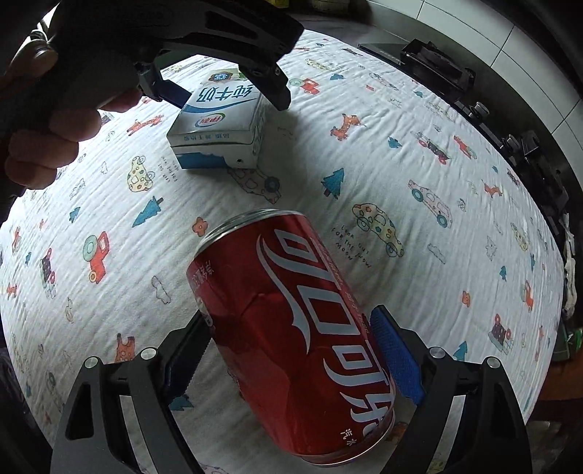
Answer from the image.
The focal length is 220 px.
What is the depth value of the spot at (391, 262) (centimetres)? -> 14.9 centimetres.
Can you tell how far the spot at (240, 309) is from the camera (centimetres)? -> 8.6 centimetres.
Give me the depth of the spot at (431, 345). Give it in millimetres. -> 130 millimetres.
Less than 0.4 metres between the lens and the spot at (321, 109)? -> Yes.
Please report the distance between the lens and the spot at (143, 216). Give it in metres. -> 0.147 metres.
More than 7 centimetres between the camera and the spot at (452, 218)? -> Yes.
